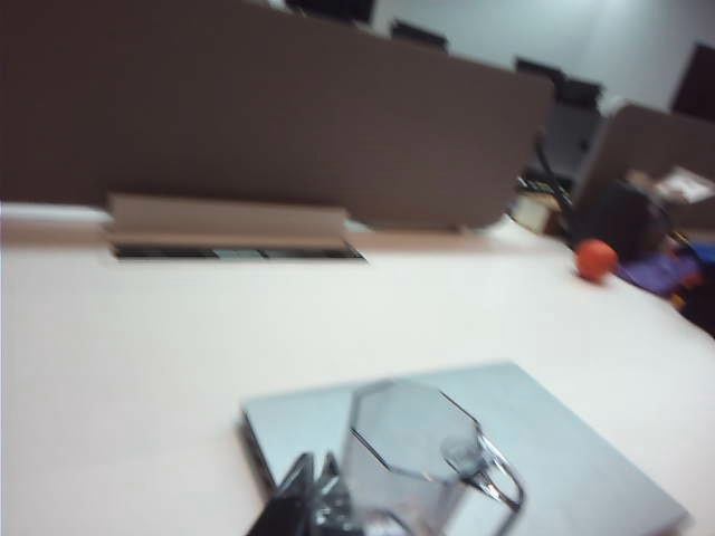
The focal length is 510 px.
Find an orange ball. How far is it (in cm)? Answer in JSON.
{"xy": [596, 258], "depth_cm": 100.5}
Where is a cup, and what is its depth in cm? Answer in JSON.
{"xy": [409, 448], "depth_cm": 28.1}
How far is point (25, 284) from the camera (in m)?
0.55
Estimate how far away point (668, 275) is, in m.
1.05
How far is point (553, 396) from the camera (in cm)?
54.9
